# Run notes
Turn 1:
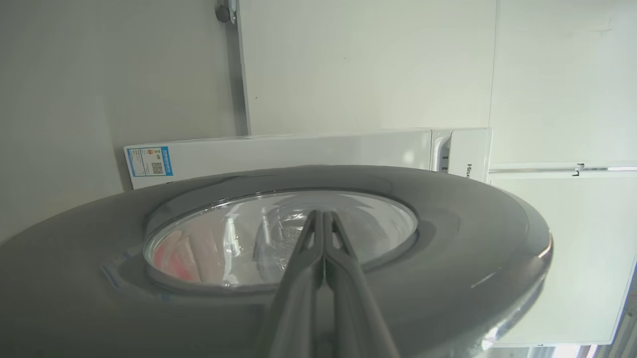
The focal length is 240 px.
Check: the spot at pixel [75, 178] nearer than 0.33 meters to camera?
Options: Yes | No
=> No
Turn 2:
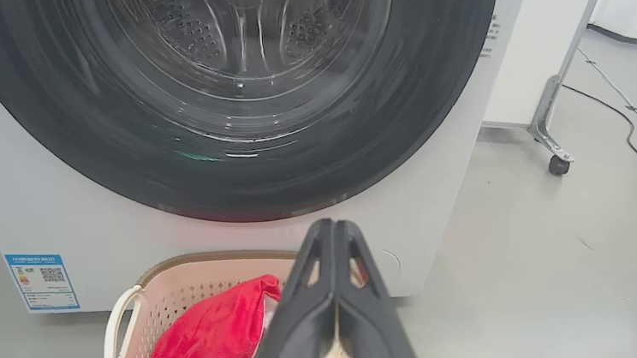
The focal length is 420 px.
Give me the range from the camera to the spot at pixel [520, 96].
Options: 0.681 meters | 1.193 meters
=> 1.193 meters
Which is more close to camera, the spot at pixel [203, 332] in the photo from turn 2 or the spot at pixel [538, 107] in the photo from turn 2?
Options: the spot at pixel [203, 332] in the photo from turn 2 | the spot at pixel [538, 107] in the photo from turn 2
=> the spot at pixel [203, 332] in the photo from turn 2
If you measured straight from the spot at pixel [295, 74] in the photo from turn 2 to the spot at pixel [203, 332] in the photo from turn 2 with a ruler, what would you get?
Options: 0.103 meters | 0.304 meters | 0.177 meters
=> 0.304 meters
